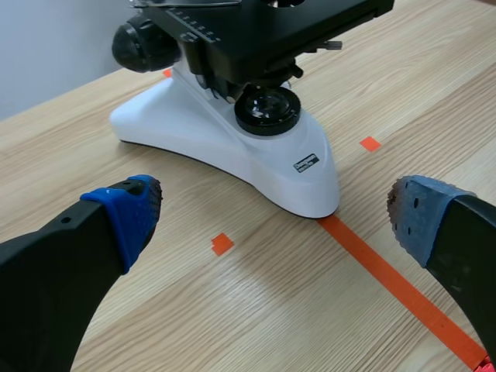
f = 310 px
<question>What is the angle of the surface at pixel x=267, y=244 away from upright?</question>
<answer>90 deg</answer>
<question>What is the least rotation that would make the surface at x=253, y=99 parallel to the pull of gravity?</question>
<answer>85 deg</answer>
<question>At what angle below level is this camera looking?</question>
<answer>52 deg</answer>
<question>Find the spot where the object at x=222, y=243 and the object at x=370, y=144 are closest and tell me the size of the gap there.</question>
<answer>7.7 in</answer>
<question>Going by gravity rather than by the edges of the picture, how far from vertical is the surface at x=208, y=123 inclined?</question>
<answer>64 deg</answer>
